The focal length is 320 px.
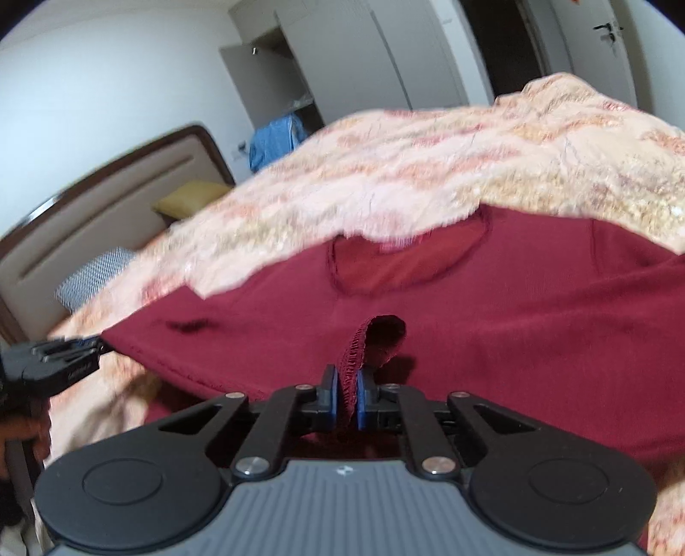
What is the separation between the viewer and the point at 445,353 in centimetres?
18.3

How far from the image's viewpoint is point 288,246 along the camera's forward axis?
47.8 cm

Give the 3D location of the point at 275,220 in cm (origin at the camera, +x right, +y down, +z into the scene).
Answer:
(-14.0, -15.0, 61.5)

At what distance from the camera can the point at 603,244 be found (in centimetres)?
18.8

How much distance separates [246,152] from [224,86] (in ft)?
2.333

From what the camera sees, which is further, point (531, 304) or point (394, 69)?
point (394, 69)

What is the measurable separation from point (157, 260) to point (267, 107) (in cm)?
264.9

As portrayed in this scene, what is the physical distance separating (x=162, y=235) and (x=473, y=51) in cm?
267.8

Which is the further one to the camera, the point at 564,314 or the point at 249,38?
the point at 249,38

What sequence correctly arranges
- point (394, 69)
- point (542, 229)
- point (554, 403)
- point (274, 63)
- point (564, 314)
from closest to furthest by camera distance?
point (554, 403) → point (564, 314) → point (542, 229) → point (394, 69) → point (274, 63)

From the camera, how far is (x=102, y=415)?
10.91 inches

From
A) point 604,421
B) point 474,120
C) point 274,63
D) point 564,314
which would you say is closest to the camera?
point 604,421

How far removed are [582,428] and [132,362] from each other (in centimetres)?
46.7

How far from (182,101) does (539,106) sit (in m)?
2.458

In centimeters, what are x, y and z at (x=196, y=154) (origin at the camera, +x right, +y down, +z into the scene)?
(-102.9, -97.9, 187.8)

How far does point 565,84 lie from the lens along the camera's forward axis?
2.243 ft

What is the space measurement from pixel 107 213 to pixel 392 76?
2.389 m

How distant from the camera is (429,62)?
6.669 ft

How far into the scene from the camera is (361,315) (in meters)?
0.265

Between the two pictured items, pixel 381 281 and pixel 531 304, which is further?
pixel 381 281

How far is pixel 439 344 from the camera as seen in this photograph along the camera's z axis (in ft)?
0.627

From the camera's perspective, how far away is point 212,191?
1702mm

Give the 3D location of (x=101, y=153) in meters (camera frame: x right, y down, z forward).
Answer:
(-1.582, -0.923, 1.454)
